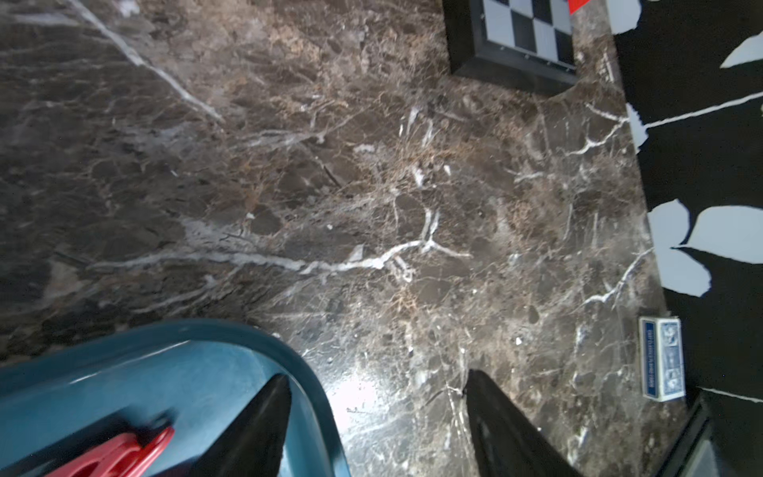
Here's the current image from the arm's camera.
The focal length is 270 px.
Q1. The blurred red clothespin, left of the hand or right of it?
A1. Left.

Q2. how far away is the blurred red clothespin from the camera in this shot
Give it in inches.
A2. 4.1 inches.

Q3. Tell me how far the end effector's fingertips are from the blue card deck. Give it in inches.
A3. 17.2 inches.

